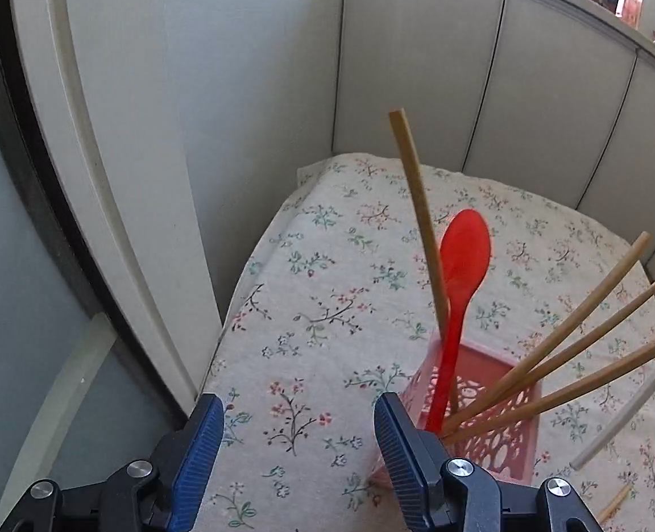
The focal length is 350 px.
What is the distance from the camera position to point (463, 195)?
1.624 ft

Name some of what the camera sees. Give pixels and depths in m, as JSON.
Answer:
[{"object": "red spoon", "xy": [464, 265], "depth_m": 0.166}, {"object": "white wall", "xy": [242, 83], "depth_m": 0.440}, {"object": "pink basket", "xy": [518, 452], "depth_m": 0.151}]

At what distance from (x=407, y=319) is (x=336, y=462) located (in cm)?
15.3

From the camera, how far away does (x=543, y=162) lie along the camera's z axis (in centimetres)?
85.6

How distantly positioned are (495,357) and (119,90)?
0.748 ft

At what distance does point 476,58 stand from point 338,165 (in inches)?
23.17

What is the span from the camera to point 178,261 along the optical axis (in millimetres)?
189

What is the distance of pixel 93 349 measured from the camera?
13.8 centimetres

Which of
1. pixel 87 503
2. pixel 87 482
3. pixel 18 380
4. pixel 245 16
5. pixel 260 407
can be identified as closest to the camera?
pixel 87 503

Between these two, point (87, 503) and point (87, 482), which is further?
point (87, 482)

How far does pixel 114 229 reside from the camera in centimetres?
12.7

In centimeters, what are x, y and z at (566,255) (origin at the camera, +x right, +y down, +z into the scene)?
(34.8, -2.7, 42.7)

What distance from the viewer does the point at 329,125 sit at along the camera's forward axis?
0.965 m

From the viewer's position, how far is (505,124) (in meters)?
0.830

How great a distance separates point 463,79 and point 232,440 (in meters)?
0.952

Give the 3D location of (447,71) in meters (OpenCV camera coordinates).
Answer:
(0.323, -0.523, 0.792)

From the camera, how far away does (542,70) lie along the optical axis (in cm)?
68.7
